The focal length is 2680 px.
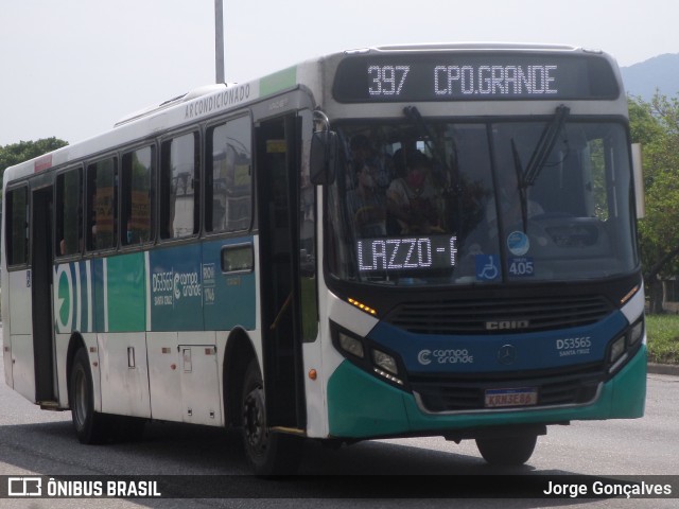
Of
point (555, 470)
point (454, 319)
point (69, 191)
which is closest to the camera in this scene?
point (454, 319)

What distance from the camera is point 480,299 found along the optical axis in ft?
59.8

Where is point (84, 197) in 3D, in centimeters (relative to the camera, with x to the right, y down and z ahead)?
(-283, -63, 2975)

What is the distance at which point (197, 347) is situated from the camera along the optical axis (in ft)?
75.9

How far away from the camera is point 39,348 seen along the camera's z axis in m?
32.5

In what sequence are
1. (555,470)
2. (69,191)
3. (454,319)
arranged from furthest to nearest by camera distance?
(69,191) → (555,470) → (454,319)

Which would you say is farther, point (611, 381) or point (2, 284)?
point (2, 284)

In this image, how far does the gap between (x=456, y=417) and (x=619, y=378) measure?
55.2 inches

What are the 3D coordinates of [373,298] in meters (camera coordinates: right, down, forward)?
(0.23, 0.30, 18.09)

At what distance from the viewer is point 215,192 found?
2242 cm

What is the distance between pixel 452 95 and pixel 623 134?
1476 millimetres

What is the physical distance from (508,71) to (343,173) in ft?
5.43

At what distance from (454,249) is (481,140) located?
866mm

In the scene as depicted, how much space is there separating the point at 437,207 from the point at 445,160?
34 centimetres

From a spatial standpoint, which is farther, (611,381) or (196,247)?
(196,247)

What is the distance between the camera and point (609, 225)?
19100mm

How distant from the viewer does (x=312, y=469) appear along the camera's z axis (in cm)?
2241

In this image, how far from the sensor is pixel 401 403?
18.0m

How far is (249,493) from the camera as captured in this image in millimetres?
19510

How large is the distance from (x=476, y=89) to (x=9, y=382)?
16.6 metres

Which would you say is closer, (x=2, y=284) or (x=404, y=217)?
(x=404, y=217)

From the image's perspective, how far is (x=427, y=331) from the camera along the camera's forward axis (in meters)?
18.1

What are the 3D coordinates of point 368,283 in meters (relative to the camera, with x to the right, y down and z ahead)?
(0.20, 0.20, 18.16)
